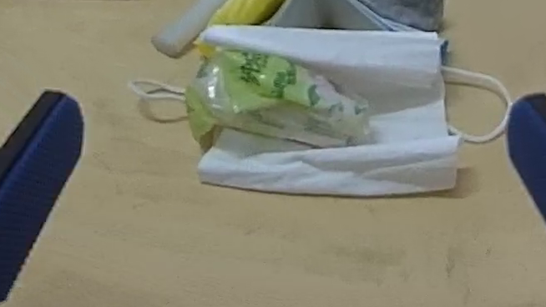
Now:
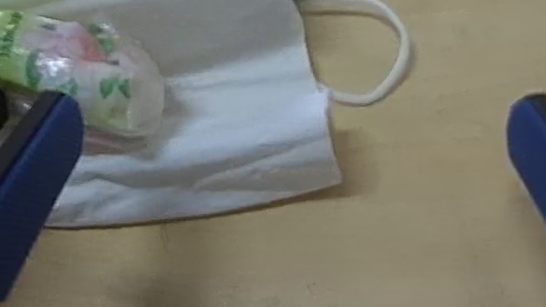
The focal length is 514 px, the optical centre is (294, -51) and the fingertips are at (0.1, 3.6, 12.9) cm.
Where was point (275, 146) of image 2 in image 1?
[421, 156]
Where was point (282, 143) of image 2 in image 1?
[426, 155]
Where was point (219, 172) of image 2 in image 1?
[381, 167]
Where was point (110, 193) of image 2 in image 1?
[305, 171]
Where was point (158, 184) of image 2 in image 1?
[341, 170]
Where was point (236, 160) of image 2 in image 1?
[393, 161]
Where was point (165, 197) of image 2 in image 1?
[344, 178]
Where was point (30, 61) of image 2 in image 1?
[311, 90]
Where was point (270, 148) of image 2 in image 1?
[418, 157]
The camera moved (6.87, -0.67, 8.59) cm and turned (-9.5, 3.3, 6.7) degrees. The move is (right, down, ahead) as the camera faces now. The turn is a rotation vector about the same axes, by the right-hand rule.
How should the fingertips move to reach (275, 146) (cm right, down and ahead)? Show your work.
Match in image 1: (421, 156)
Lens distortion: too large to triangulate
Depth ≈ 13.0 cm
Right of the camera ≈ -0.5 cm
Down from the camera ≈ 5.3 cm
From the fingertips = (right, down, depth) − fingertips = (-0.5, 5.3, 13.0) − (0.1, 3.6, 12.9) = (-0.6, 1.7, 0.1) cm
If I closed now, would that point be between the fingertips? maybe
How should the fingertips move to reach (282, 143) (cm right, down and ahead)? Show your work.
Match in image 1: (426, 155)
Lens distortion: too large to triangulate
Depth ≈ 13.0 cm
Right of the camera ≈ -0.3 cm
Down from the camera ≈ 5.2 cm
From the fingertips = (right, down, depth) − fingertips = (-0.3, 5.2, 13.0) − (0.1, 3.6, 12.9) = (-0.4, 1.6, 0.1) cm
If I closed now, would that point be between the fingertips? maybe
